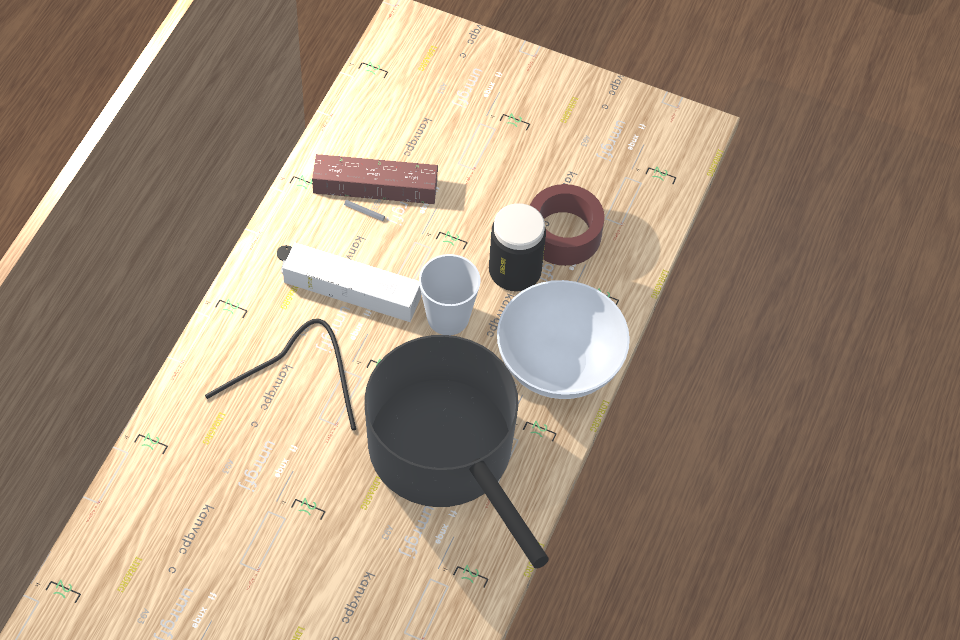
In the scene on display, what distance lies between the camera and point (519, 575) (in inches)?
97.89

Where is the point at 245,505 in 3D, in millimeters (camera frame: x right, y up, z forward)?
(-309, -244, 2524)

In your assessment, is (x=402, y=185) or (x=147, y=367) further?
(x=147, y=367)

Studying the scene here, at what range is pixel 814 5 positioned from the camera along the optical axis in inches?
163.46

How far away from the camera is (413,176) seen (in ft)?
9.060

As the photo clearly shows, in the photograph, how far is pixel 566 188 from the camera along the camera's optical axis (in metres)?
2.748

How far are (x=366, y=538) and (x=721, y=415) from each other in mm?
1271

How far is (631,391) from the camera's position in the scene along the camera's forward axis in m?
3.639

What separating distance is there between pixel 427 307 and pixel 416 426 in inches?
6.46

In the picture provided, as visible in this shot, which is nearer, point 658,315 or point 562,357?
point 562,357

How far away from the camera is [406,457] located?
8.415 ft

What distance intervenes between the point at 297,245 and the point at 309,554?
0.457 meters

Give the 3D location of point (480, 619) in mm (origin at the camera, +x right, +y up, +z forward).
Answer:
(1, -383, 2453)

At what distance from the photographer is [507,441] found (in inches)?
97.39

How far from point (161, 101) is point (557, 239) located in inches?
23.64

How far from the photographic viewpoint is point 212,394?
260.2 cm

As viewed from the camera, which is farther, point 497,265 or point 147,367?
point 147,367
